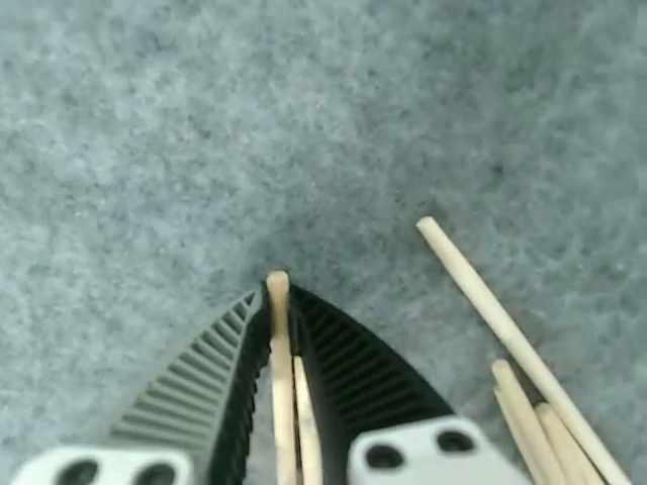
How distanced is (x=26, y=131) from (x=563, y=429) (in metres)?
0.16

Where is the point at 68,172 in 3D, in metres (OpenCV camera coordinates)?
(-0.056, -0.015, 0.105)

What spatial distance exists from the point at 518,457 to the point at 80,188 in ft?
0.47

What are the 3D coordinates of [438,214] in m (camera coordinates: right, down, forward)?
(0.031, -0.006, 0.114)

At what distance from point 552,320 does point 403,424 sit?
7.0cm

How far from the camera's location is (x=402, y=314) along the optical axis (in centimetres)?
12.2

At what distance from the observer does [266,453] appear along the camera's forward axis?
0.13m

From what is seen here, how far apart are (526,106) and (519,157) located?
12 millimetres

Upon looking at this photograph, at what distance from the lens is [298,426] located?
12.5cm

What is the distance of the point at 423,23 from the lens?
9.9cm

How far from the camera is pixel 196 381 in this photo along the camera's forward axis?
0.297 ft

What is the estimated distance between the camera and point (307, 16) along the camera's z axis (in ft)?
0.32

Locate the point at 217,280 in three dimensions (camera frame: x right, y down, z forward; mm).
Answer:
(-24, 11, 116)

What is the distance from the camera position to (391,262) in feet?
0.38

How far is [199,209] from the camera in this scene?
0.11m

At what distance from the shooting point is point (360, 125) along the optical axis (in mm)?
106

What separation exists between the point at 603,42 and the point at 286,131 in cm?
7.5
